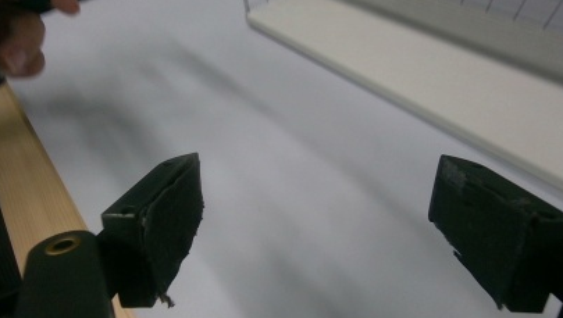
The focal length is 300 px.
Q: does the surface at column 495, row 290 sit closer to the lens than the surface at column 501, row 118 does
Reply YES or NO.
A: YES
Q: what is distance of the surface at column 389, row 218 to the camera
A: roughly 7.3in
Q: Work out how far the surface at column 49, row 150 is from the camera's viewpoint.
A: roughly 9.9in
Q: What's the depth of the surface at column 285, row 229 in this frame?
A: roughly 7.4in
